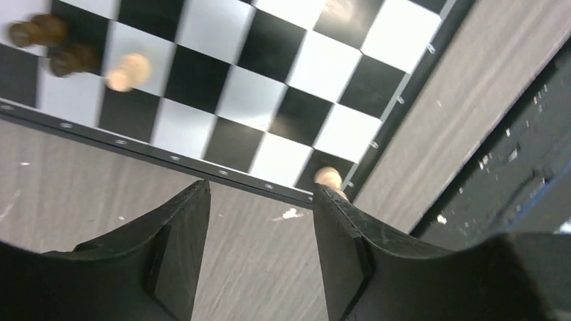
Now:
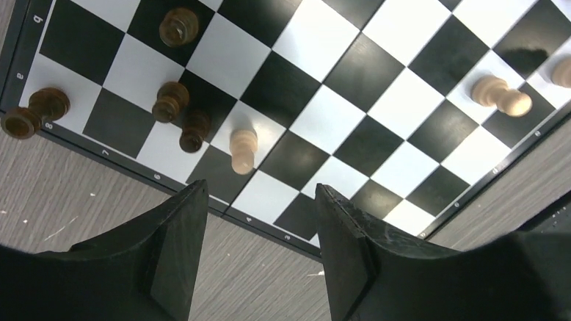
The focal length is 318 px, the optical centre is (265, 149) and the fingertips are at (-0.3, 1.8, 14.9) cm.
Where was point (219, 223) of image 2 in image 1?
[145, 167]
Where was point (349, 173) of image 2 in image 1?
[262, 83]
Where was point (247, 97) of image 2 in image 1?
[123, 16]
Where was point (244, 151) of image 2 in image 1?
[132, 73]
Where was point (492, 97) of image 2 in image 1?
out of view
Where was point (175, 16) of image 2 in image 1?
out of view
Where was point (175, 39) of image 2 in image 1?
out of view
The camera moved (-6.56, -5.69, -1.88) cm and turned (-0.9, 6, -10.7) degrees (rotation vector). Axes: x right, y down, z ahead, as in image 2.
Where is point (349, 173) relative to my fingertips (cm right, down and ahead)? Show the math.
In image 1: (262, 83)
Lens distortion: small
Without the rotation = (262, 83) rotated by (0.9, -6, 10.7) degrees = (242, 75)
Shift in x = 242 - 349 = -107 px
Pixels from centre = 242 - 265 = -23 px
Depth = (focal length * move right - pixels from centre * move ahead) / shift = (318 * (-6.56) - (-23) * (-1.88)) / (-107) = (-2086.08 - 43.24) / (-107) = -2129.32 / (-107) = 19.9 cm
Right of the camera = (x - centre x) * depth / focal length = (349 - 265) * 19.9 / 318 = 5.3 cm
Down from the camera = (y - centre y) * depth / focal length = (173 - 149) * 19.9 / 318 = 1.5 cm
From the fingertips = (right, down, depth) - fingertips = (5.3, 1.5, 19.9) - (-0.3, 1.8, 14.9) = (5.6, -0.3, 5.0) cm
Would the fingertips close on that exact spot? no
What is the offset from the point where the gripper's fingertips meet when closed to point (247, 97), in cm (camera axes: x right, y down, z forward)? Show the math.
In image 1: (123, 16)
Lens distortion: small
Without the rotation = (123, 16) rotated by (0.9, -6, 10.7) degrees = (110, -26)
Shift in x = 110 - 247 = -137 px
Pixels from centre = 110 - 265 = -155 px
Depth = (focal length * move right - pixels from centre * move ahead) / shift = (318 * (-6.56) - (-155) * (-1.88)) / (-137) = (-2086.08 - 291.4) / (-137) = -2377.48 / (-137) = 17.4 cm
Right of the camera = (x - centre x) * depth / focal length = (247 - 265) * 17.4 / 318 = -1.0 cm
Down from the camera = (y - centre y) * depth / focal length = (97 - 149) * 17.4 / 318 = -2.8 cm
From the fingertips = (right, down, depth) - fingertips = (-1.0, -2.8, 17.4) - (-0.3, 1.8, 14.9) = (-0.7, -4.6, 2.5) cm
Would the fingertips close on that exact spot? no
